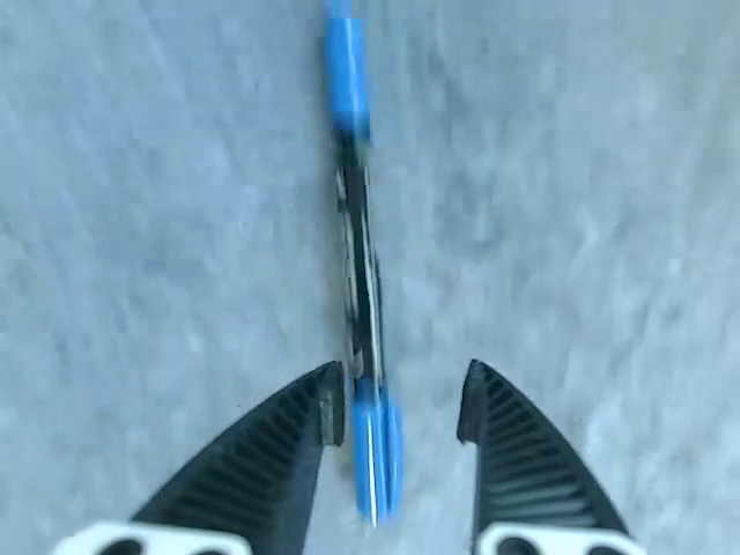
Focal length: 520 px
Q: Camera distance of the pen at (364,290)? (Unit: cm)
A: 14.3
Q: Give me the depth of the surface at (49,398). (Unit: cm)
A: 15.6
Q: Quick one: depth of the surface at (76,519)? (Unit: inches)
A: 6.5
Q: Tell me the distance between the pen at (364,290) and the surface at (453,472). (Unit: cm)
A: 6.8
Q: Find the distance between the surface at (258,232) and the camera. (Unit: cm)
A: 14.4
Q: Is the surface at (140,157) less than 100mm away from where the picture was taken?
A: No
